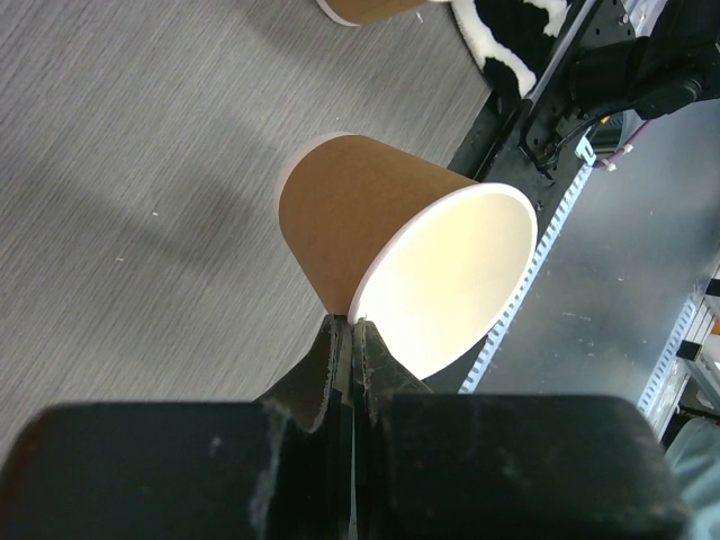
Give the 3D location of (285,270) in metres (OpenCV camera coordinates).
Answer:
(-0.056, -0.001, 0.324)

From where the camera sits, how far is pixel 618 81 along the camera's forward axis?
0.39m

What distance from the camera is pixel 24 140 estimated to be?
0.767 feet

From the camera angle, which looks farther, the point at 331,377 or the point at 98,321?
the point at 98,321

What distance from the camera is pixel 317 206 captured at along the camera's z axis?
0.548 feet

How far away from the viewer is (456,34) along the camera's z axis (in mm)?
367

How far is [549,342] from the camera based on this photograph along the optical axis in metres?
0.50

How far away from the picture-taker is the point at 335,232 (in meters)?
0.15

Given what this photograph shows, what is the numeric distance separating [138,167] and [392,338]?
0.19 metres

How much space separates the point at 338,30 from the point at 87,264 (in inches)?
9.02

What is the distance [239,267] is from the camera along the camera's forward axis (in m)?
0.31

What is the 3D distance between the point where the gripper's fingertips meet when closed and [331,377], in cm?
5.8

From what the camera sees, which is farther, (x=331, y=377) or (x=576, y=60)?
(x=576, y=60)

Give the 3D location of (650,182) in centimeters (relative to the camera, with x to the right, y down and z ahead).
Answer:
(37.3, -11.5, 56.3)

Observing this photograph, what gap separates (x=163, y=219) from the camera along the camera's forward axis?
27.6 cm

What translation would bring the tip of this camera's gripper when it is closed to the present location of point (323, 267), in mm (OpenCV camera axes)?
(-10, -20, 7)

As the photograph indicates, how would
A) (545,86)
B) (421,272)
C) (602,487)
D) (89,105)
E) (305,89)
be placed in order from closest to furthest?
(602,487), (421,272), (89,105), (305,89), (545,86)

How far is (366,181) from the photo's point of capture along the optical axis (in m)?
0.16

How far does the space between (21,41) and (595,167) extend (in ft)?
1.70

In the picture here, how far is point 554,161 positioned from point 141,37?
0.37 metres

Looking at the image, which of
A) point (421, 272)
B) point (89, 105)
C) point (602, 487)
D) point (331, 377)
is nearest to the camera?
point (602, 487)

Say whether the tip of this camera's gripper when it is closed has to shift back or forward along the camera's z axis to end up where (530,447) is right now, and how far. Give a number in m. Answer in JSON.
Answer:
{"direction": "back", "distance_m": 0.117}

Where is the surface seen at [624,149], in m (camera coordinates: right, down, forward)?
(0.303, -0.142, 0.503)

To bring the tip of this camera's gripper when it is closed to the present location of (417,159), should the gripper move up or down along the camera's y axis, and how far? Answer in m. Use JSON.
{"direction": "up", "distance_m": 0.061}

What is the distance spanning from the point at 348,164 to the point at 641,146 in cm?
52.1

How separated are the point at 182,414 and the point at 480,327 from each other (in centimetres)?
17.0

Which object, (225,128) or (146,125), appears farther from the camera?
(225,128)
